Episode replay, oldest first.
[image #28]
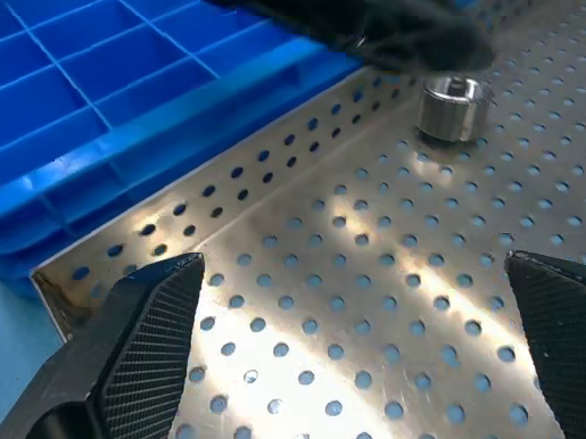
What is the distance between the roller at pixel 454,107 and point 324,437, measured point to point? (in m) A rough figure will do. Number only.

0.17

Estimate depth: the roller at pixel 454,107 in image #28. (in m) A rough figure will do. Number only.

0.23

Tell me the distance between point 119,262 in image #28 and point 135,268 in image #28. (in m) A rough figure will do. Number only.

0.01

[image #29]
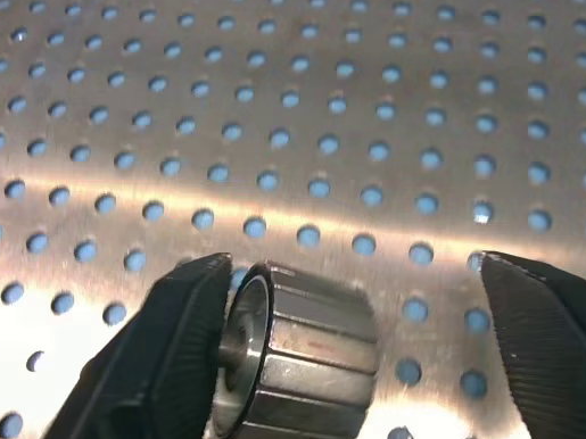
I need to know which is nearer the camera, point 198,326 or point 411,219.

point 198,326

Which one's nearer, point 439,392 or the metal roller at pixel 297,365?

metal roller at pixel 297,365

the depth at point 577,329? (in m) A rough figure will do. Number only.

0.07

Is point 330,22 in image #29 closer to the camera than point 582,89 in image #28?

yep

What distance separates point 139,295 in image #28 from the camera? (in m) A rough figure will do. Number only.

0.07

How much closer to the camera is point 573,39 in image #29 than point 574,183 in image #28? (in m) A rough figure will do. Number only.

0.07

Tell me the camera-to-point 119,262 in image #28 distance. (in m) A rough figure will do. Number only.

0.19

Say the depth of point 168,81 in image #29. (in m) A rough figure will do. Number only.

0.16

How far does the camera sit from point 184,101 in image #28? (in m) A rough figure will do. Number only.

0.19

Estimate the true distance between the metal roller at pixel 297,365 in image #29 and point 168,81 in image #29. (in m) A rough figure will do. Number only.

0.11

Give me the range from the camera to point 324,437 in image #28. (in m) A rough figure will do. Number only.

0.16

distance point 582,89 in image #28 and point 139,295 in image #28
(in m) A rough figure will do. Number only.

0.29

